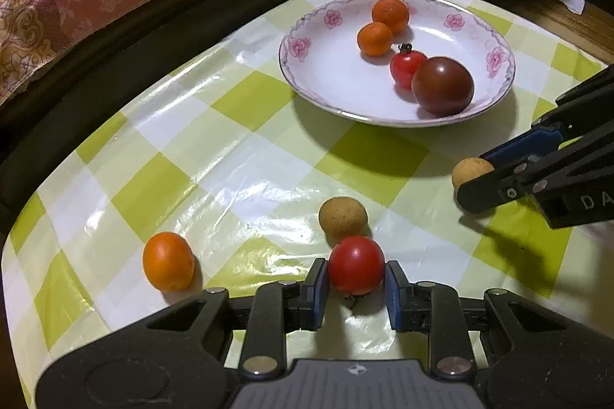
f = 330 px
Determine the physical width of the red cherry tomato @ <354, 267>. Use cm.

2.7

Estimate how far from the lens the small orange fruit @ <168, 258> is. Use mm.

153

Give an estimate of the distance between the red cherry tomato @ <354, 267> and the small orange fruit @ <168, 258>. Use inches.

3.9

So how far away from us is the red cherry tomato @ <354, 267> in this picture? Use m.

0.151

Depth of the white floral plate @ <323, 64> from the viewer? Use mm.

261

